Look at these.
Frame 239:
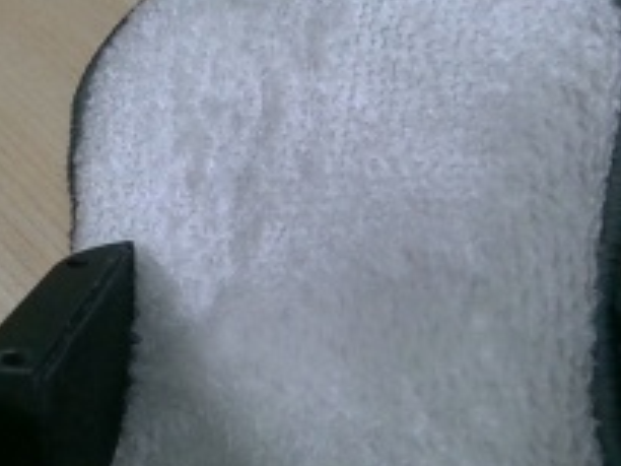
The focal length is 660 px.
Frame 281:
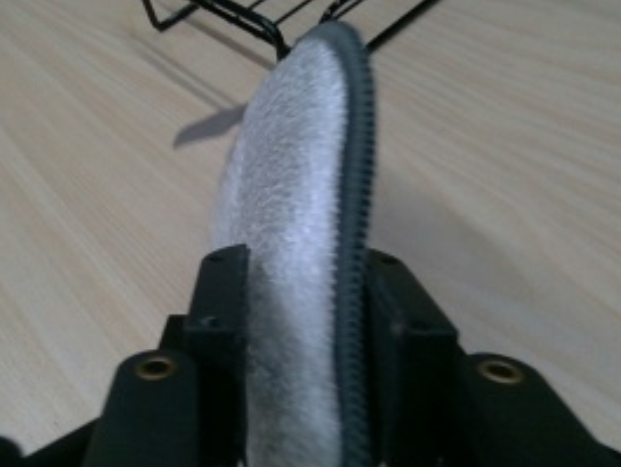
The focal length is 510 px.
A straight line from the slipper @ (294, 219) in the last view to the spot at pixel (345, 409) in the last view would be 0.03 m long.
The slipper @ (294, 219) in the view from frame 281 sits 0.09 m from the camera.
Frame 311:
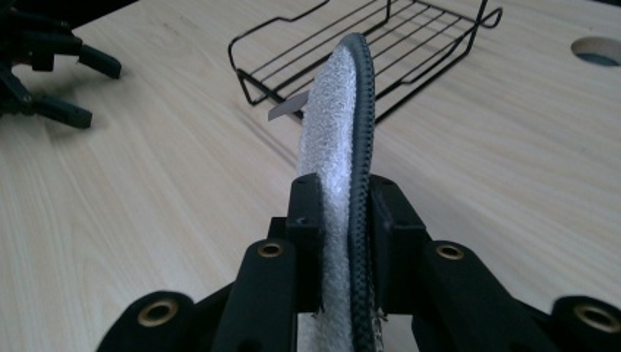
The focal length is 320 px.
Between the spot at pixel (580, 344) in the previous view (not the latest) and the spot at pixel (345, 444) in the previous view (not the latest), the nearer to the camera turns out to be the spot at pixel (345, 444) in the previous view (not the latest).
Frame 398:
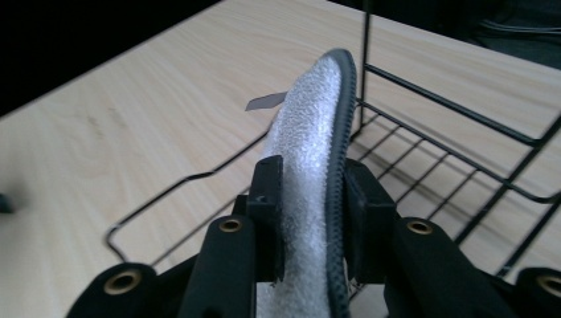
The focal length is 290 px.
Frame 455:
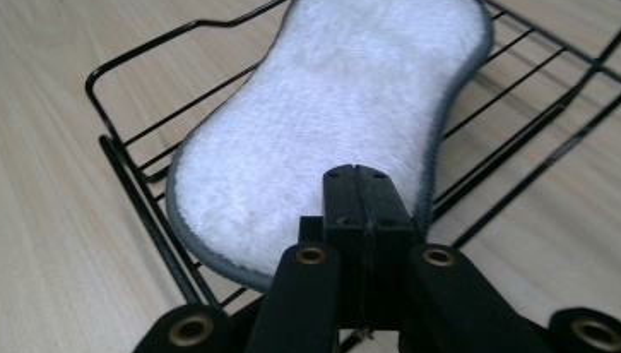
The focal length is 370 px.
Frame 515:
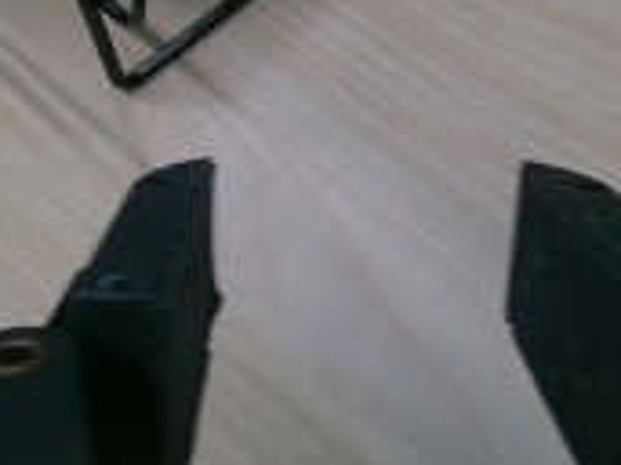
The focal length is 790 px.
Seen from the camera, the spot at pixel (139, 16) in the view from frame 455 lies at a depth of 0.26 m.
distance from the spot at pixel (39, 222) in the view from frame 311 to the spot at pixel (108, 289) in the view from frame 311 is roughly 0.10 m
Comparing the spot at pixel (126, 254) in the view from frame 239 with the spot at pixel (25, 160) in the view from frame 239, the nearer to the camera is the spot at pixel (126, 254) in the view from frame 239.
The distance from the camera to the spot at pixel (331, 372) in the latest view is 0.17 m.
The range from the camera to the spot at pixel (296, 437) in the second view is 0.08 m.
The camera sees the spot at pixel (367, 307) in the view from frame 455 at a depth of 0.08 m.
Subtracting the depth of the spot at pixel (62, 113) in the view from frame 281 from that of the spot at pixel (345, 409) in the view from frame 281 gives -0.17 m.
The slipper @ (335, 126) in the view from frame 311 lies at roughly 0.10 m from the camera.
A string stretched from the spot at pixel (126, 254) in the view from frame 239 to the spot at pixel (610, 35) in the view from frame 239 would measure 0.07 m.
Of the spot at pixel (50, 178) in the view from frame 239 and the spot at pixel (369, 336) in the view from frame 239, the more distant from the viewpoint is the spot at pixel (50, 178) in the view from frame 239.
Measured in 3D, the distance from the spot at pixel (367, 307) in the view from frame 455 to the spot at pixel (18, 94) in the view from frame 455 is 0.27 m.
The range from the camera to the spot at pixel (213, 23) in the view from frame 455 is 0.25 m.
